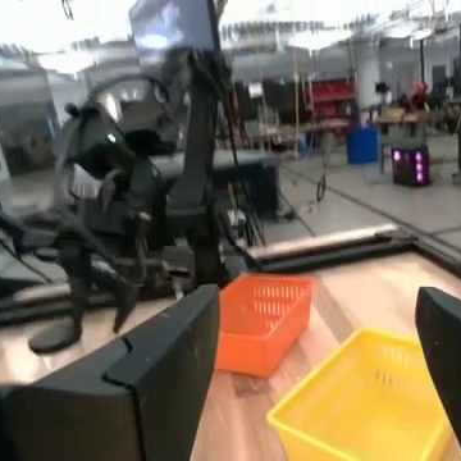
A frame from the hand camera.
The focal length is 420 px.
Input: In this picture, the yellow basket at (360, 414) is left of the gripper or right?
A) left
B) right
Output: B)
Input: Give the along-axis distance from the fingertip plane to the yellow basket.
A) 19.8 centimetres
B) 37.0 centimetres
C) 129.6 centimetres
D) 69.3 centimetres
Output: A)
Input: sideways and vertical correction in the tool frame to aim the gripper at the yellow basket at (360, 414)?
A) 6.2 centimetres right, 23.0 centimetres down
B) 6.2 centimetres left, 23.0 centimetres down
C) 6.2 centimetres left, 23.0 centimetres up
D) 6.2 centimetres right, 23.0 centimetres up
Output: A)
